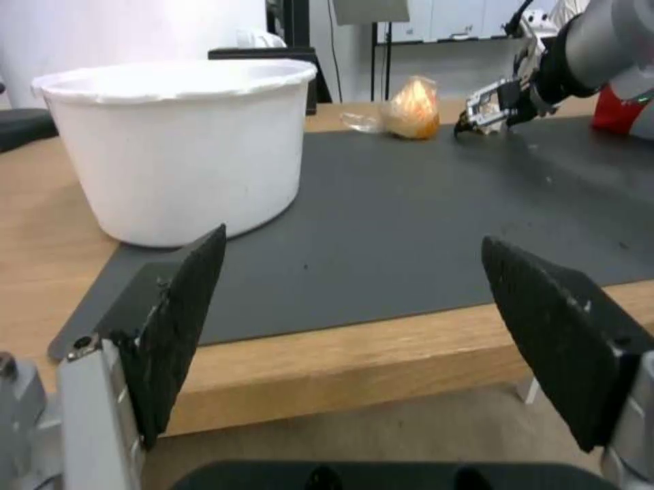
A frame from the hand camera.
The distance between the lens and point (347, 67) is two hundred eighty-nine centimetres.
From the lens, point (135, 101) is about twenty centimetres away.
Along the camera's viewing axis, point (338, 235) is twenty-seven centimetres out.
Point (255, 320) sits twenty centimetres from the camera.
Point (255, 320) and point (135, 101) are twelve centimetres apart.
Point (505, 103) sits forty-seven centimetres from the camera.
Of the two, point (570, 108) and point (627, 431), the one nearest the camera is point (627, 431).
